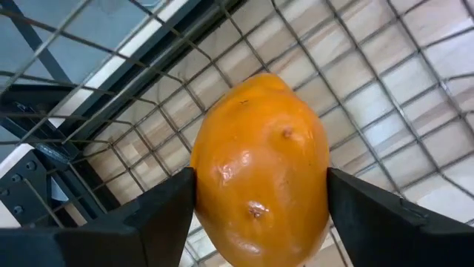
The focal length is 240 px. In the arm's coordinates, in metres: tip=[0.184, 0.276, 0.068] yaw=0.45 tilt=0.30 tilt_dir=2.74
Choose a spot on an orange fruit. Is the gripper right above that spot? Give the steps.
Orange fruit: pixel (258, 170)
Where the gripper would land: (261, 177)
Gap right in the picture ≈ 0.002 m
Gap up in the picture ≈ 0.008 m
Picture right, in the arm's axes = (cos(yaw), sin(yaw)) = (cos(0.45), sin(0.45)) = (0.900, 0.435)
Picture up, in the arm's axes = (-sin(yaw), cos(yaw)) = (-0.435, 0.900)
Move = gap right · picture right + gap up · picture up = 0.002 · (0.900, 0.435) + 0.008 · (-0.435, 0.900) = (-0.002, 0.008) m
New position = tip + move = (0.184, 0.276) + (-0.002, 0.008) = (0.182, 0.284) m
Distance to move = √((-0.002)² + 0.008²) = 0.008 m
Lined up (within 0.02 m)? 0.008 < 0.02, so yes
